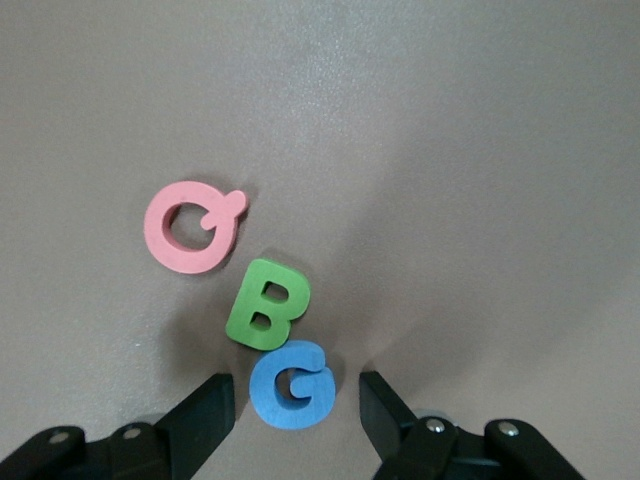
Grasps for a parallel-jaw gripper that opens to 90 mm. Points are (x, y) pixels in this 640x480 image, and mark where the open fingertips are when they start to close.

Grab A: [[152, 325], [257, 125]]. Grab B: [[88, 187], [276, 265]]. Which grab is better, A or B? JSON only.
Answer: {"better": "A", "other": "blocked"}

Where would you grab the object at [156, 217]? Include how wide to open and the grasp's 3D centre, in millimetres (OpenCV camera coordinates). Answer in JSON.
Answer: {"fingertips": [[189, 154], [206, 300]], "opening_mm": 53, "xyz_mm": [-46, -5, 141]}

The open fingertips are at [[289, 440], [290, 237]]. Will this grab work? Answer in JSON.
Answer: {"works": true}

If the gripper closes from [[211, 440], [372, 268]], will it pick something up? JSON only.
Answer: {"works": true}

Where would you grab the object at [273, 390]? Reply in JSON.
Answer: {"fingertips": [[259, 239], [293, 439]]}

